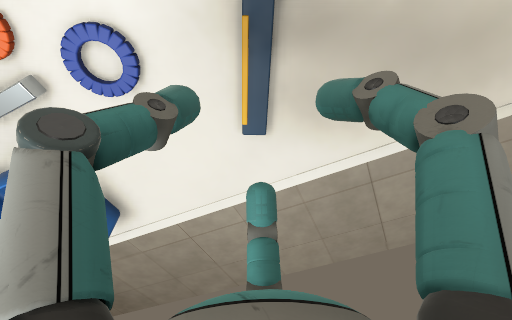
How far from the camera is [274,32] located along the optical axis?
250 mm

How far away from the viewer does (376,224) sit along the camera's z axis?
1.577 meters

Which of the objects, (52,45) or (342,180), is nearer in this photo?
(52,45)

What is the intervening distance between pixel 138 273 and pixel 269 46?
2028mm

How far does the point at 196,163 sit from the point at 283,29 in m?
0.189

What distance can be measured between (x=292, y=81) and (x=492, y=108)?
8.43 inches

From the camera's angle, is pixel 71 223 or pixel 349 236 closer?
pixel 71 223

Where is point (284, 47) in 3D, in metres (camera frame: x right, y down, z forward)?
(0.027, -0.108, 0.259)

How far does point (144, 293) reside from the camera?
6.721 feet

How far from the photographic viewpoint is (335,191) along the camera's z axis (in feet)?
4.595

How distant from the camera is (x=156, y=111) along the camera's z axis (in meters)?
0.117

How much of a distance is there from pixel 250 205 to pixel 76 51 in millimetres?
220

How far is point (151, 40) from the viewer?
0.829 ft

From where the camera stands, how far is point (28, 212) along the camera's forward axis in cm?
6.4

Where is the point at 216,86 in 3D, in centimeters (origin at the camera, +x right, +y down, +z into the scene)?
(-4.2, -7.7, 28.2)

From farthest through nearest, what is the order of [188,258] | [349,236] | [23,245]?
[188,258] > [349,236] > [23,245]

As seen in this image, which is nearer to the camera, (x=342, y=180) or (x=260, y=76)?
(x=260, y=76)

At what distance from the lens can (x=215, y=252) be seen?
1.726 meters

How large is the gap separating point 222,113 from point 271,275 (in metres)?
0.191

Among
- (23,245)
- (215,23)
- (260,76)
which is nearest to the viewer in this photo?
(23,245)

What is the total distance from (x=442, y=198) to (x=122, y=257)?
2.008 m

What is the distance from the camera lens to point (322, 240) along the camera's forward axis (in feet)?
5.464

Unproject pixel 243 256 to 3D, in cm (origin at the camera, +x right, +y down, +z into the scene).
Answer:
(-8.2, 63.3, 176.0)
